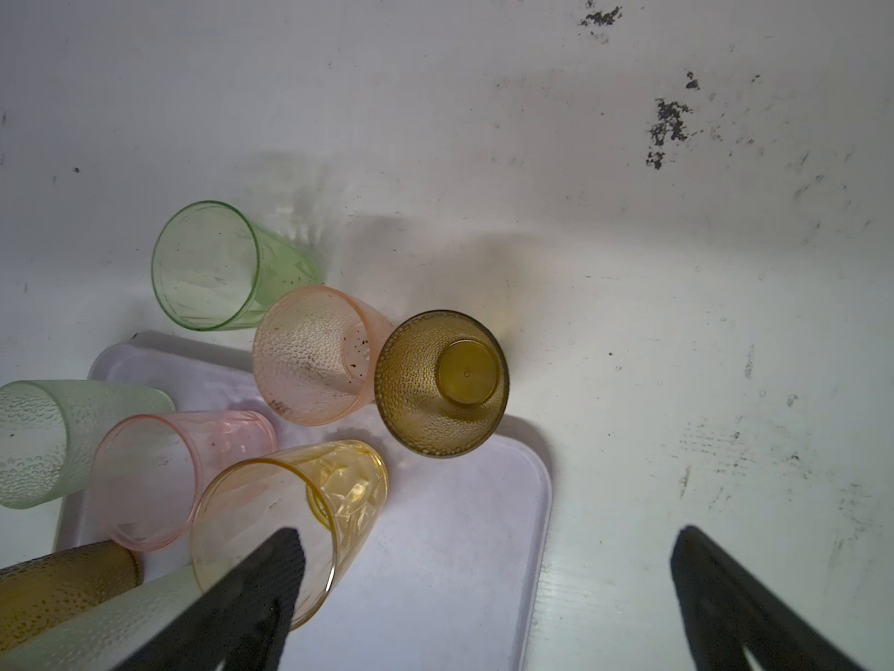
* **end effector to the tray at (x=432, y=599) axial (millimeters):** 98
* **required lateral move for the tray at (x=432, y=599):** left
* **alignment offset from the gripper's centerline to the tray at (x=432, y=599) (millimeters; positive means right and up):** [-38, -195]
